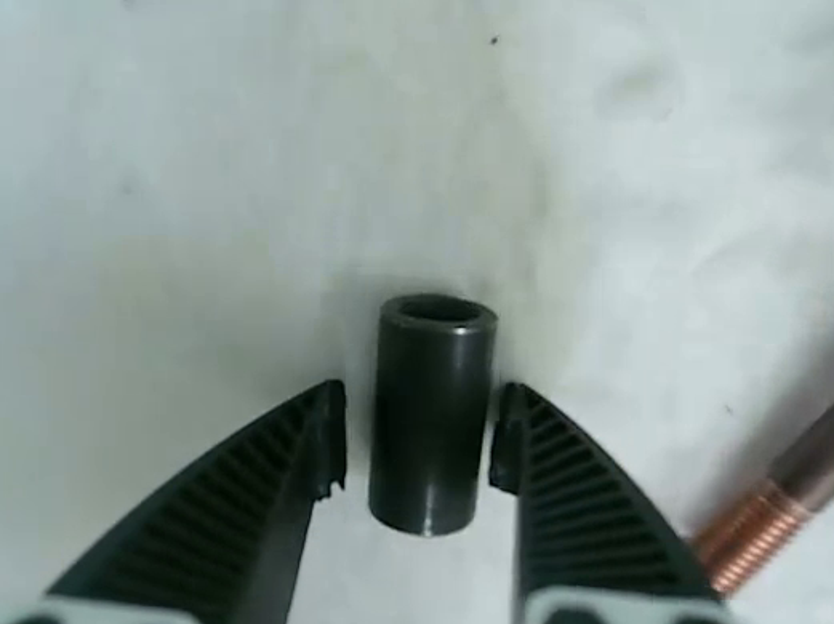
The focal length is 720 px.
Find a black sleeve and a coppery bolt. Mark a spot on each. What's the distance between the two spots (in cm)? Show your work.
Black sleeve: at (431, 389), depth ≈ 11.6 cm
Coppery bolt: at (801, 485), depth ≈ 12.3 cm
Gap in the image plane ≈ 6.6 cm
Depth gap = 12.3 - 11.6 = 0.7 cm
Straight-line distance = sqrt(gap in the image plane^2 + depth gap^2) = sqrt(6.6^2 + 0.7^2) = 6.6 cm
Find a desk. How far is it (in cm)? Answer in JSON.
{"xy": [180, 101], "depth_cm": 11.7}
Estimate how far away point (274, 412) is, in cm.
11.6
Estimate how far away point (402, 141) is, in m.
0.12
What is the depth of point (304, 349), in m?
0.13
